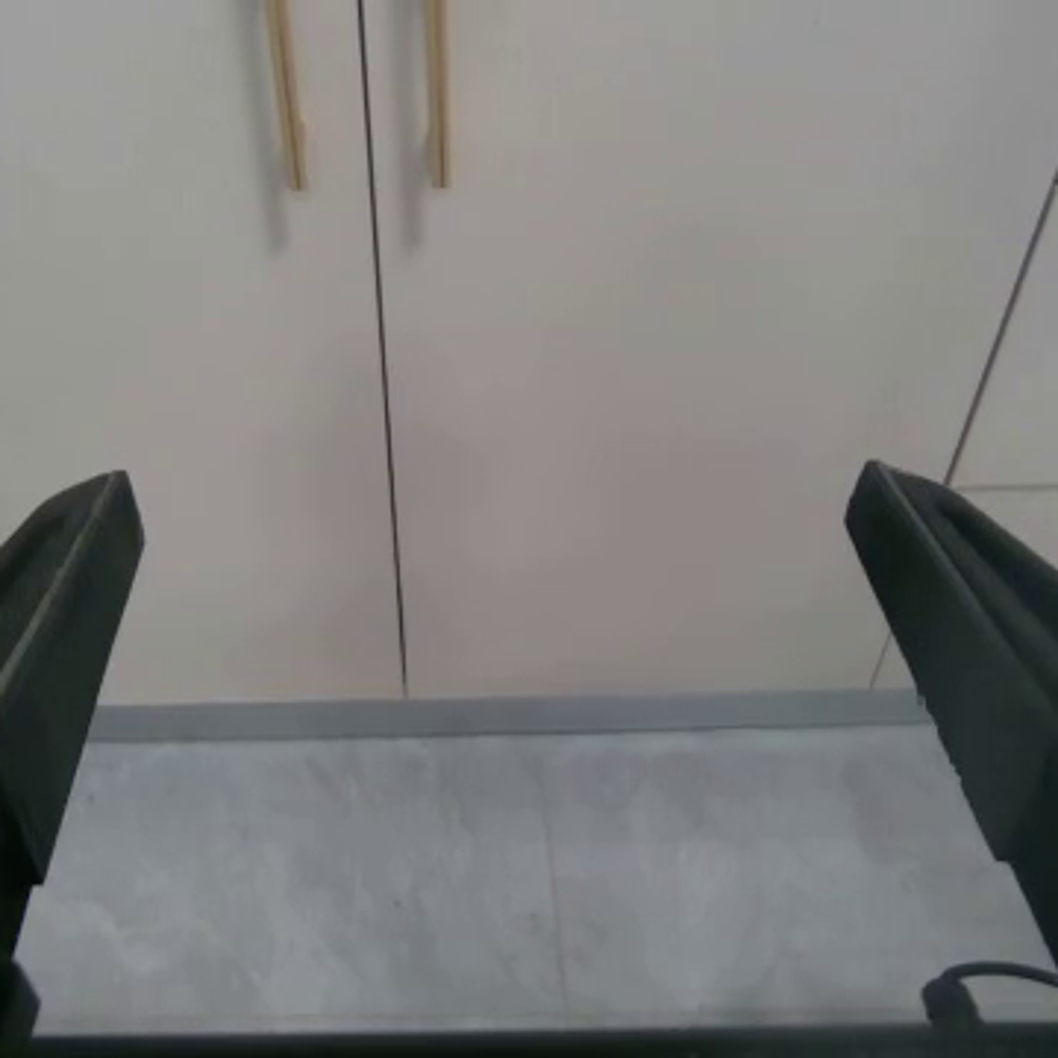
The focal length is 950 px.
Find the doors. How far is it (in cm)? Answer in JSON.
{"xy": [665, 295], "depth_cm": 60.6}
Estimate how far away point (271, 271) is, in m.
0.590
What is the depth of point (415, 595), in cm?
77.5
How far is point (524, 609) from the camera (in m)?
0.787
